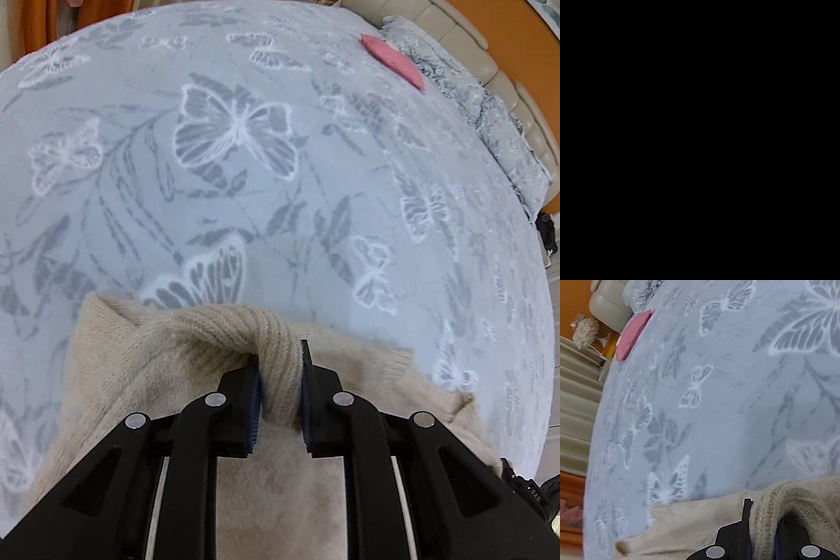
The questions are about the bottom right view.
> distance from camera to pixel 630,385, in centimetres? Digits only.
63.2
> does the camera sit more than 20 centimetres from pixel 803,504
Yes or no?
No
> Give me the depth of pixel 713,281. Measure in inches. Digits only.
17.1
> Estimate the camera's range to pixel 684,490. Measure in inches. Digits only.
9.3
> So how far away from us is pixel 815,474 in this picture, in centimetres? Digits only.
12.6
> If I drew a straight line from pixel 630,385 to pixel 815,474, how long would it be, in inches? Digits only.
23.1
